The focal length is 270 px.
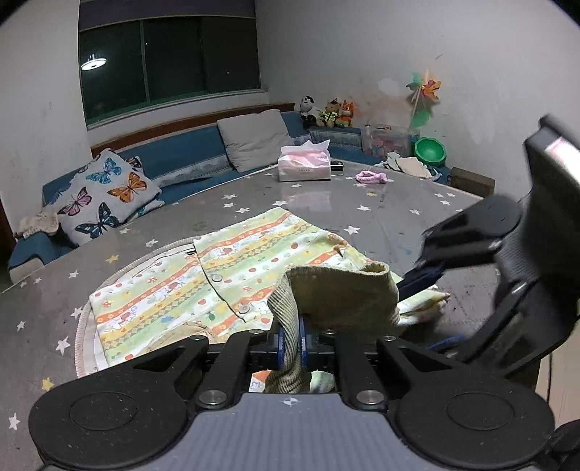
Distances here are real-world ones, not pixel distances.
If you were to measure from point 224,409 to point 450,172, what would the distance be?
6.609 feet

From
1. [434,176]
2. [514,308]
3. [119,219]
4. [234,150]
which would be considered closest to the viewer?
[514,308]

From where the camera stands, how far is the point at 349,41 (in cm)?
178.0

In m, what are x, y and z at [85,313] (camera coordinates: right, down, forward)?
(-0.268, 0.075, 0.269)

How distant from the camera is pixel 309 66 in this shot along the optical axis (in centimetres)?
219.3

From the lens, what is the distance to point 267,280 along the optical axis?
1.026 ft

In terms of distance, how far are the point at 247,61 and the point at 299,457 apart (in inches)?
134.47

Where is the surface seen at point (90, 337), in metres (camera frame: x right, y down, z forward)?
(-0.233, 0.095, 0.237)

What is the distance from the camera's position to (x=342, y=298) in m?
0.145

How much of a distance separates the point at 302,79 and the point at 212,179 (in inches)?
60.21

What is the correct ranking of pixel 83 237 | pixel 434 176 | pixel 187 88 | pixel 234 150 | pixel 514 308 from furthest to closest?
pixel 187 88, pixel 234 150, pixel 434 176, pixel 83 237, pixel 514 308

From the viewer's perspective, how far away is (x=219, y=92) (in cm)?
241.9

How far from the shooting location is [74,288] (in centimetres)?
31.1

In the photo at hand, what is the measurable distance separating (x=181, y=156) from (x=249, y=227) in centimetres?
162.5

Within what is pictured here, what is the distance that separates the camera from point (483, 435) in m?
0.038

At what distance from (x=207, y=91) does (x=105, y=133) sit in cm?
120.6

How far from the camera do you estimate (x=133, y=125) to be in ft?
6.063

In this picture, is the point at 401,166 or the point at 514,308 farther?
the point at 401,166

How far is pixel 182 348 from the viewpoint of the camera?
83mm

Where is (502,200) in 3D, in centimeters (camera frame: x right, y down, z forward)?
(16.3, -4.3, 15.9)

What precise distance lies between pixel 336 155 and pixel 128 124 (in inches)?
70.94

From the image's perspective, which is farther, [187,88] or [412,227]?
[187,88]
